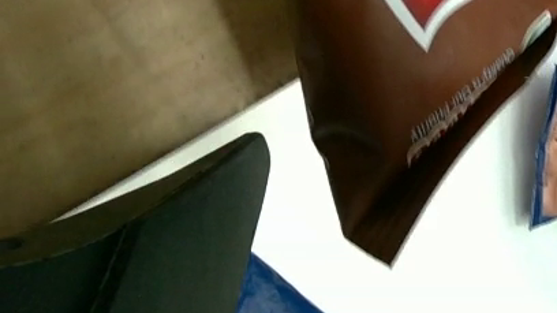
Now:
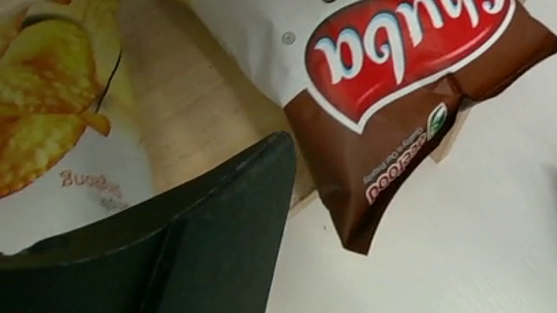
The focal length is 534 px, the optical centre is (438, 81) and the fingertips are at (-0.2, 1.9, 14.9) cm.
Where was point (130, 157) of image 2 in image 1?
out of view
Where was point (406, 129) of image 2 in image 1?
[491, 49]
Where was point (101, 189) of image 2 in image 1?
out of view
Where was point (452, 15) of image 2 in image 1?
out of view
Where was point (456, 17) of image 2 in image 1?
out of view
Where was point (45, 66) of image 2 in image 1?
out of view
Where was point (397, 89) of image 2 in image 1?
out of view
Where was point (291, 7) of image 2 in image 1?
out of view
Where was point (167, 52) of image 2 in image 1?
out of view
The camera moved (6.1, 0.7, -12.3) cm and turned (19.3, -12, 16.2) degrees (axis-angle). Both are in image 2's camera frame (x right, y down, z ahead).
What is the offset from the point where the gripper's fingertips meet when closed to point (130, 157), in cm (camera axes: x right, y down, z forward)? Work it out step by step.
In image 1: out of view, so can't triangulate
Depth by eye ≈ 22.2 cm
Right of the camera ≈ -13.0 cm
Down from the camera ≈ 3.2 cm
Offset = (right, down, depth) - fingertips = (-13.0, 3.2, 22.2) - (-0.2, 1.9, 14.9) = (-12.8, 1.3, 7.3) cm
If I closed now, would that point be between the fingertips? no
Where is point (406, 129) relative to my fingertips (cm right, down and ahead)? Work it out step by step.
In image 1: (491, 49)
Lens distortion: small
Corrected for the turn = (491, 49) rotated by (-19.3, 12, -16.2) degrees = (626, 202)
Parallax in x = 626 - 406 = 220 px
Pixels from centre = 626 - 438 = 188 px
Depth = (focal length * move right - pixels from centre * move ahead) / parallax = (534 * 6.1 - 188 * (-12.3)) / 220 = (3257.4 - (-2312.4)) / 220 = 5569.8 / 220 = 25.3 cm
Right of the camera = (x - centre x) * depth / focal length = (406 - 438) * 25.3 / 534 = -1.5 cm
Down from the camera = (y - centre y) * depth / focal length = (129 - 81) * 25.3 / 534 = 2.3 cm
Offset = (right, down, depth) - fingertips = (-1.5, 2.3, 25.3) - (-0.2, 1.9, 14.9) = (-1.3, 0.4, 10.4) cm
If I closed now, would that point be between the fingertips? no
